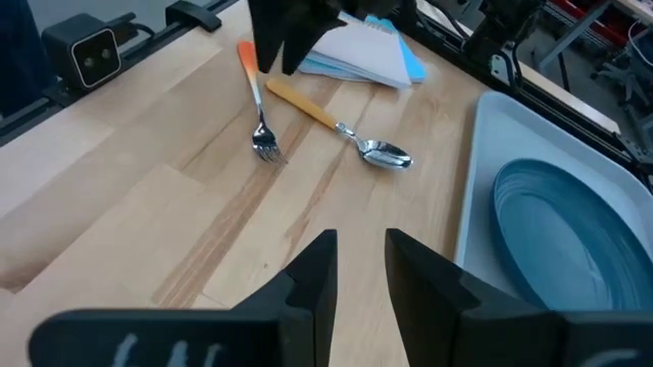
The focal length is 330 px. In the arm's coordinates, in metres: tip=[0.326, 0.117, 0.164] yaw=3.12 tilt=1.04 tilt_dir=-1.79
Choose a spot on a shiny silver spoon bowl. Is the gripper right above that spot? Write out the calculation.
Shiny silver spoon bowl: at (378, 152)
Where the gripper would land: (267, 345)
Gap right in the image: about 0.098 m
Gap up in the image: about 0.199 m
Image right, in the arm's axes = (cos(yaw), sin(yaw)) = (cos(3.12), sin(3.12)) = (-1.000, 0.022)
Image up, in the arm's axes = (-sin(yaw), cos(yaw)) = (-0.022, -1.000)
Move = gap right * image right + gap up * image up = 0.098 * (-1.000, 0.022) + 0.199 * (-0.022, -1.000) = (-0.102, -0.197) m
Target = tip + move = (0.326, 0.117) + (-0.102, -0.197) = (0.224, -0.080) m
Length of the move = sqrt((-0.102)^2 + (-0.197)^2) = 0.222 m
Lined up (within 0.02 m)? 0.222 >= 0.02, so no
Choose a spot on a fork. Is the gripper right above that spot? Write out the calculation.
Fork: at (263, 141)
Where the gripper would land: (267, 345)
Gap right in the image: about -0.026 m
Gap up in the image: about 0.181 m
Image right, in the arm's axes = (cos(yaw), sin(yaw)) = (cos(3.12), sin(3.12)) = (-1.000, 0.022)
Image up, in the arm's axes = (-sin(yaw), cos(yaw)) = (-0.022, -1.000)
Move = gap right * image right + gap up * image up = -0.026 * (-1.000, 0.022) + 0.181 * (-0.022, -1.000) = (0.022, -0.182) m
Target = tip + move = (0.326, 0.117) + (0.022, -0.182) = (0.348, -0.065) m
Length of the move = sqrt(0.022^2 + (-0.182)^2) = 0.183 m
Lined up (within 0.02 m)? 0.183 >= 0.02, so no
